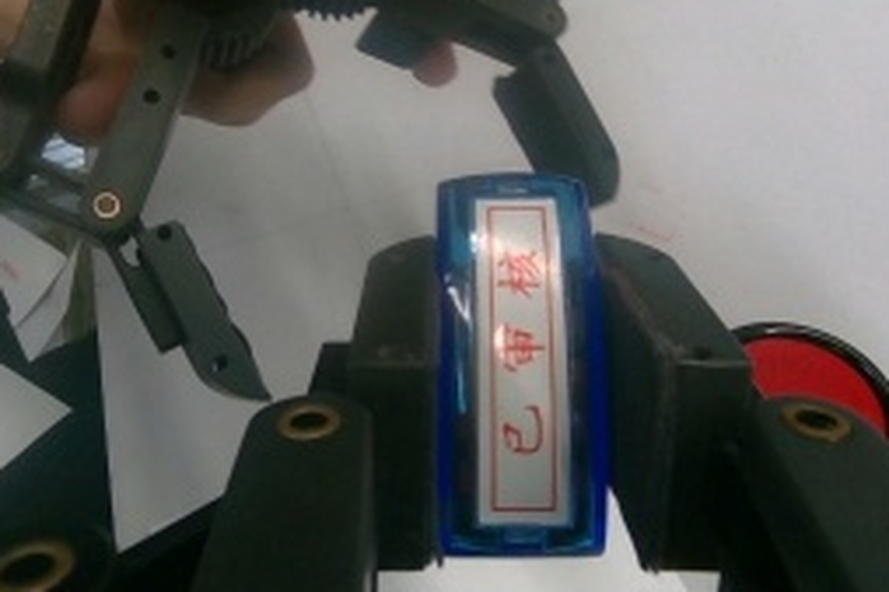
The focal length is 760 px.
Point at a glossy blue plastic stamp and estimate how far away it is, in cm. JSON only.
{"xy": [523, 394], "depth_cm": 8.4}
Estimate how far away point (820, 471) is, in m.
0.064
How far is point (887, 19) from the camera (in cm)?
37.6
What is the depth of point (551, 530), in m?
0.081
